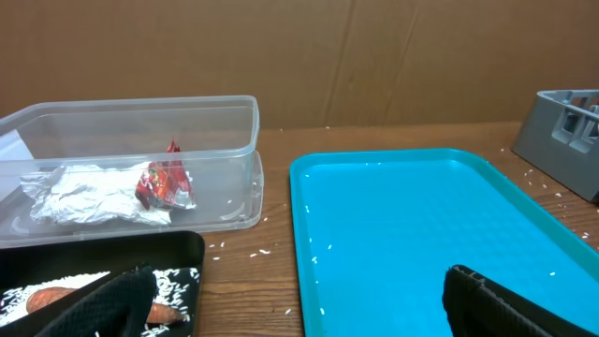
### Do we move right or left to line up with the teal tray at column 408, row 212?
Relative to the gripper, the teal tray is on the right.

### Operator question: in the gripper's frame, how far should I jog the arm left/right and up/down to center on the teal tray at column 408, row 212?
To line the gripper up with the teal tray at column 408, row 212 in its own frame, it should move 13.6 centimetres to the right and 14.5 centimetres down.

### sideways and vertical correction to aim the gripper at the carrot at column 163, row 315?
To line the gripper up with the carrot at column 163, row 315, it should move 11.3 centimetres to the left and 14.5 centimetres down.

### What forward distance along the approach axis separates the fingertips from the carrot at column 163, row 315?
The approach-axis offset between the TCP and the carrot at column 163, row 315 is 9.9 centimetres.

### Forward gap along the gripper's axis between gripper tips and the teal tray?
The axial distance from the jaws to the teal tray is 25.0 centimetres.

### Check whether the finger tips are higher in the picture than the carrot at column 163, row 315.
Yes.

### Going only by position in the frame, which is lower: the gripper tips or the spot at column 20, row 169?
The gripper tips are lower in the frame.

